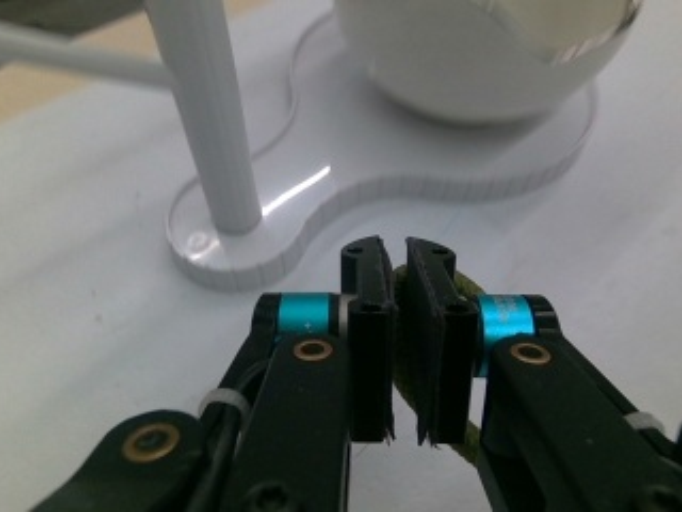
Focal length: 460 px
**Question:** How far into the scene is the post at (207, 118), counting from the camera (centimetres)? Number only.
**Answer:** 14.3

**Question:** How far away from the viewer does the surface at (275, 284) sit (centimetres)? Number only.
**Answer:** 19.1

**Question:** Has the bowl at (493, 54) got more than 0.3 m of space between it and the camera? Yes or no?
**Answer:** No

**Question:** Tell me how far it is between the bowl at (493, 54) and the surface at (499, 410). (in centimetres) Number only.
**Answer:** 14.2

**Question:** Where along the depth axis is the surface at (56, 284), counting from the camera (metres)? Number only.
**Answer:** 0.189

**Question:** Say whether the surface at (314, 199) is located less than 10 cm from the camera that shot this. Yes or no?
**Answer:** No

